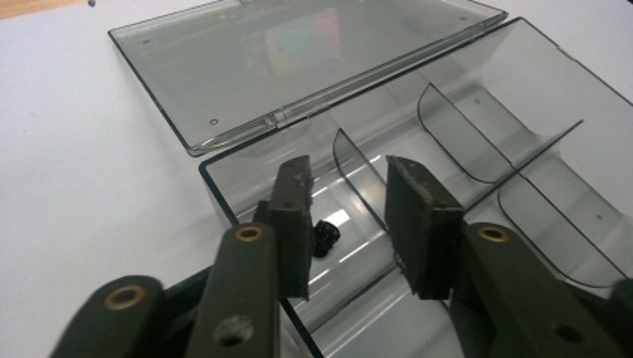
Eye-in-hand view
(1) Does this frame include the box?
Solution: yes
